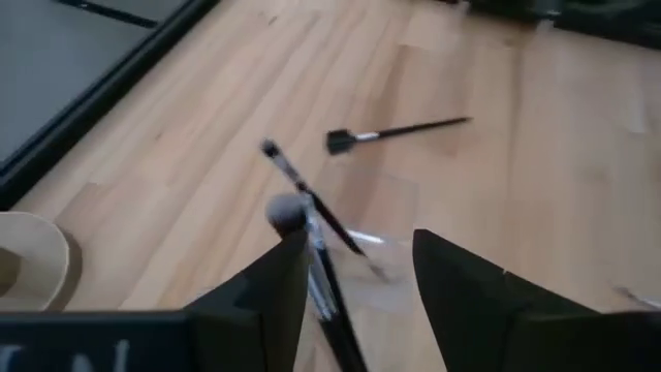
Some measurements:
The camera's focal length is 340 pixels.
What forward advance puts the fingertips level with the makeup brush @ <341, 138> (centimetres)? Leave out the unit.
22.0
